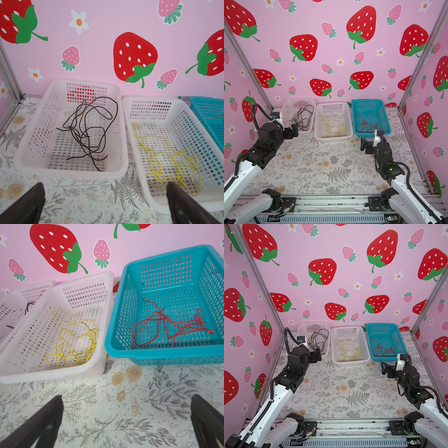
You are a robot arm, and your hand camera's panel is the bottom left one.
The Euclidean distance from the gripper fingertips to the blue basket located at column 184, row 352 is five inches.
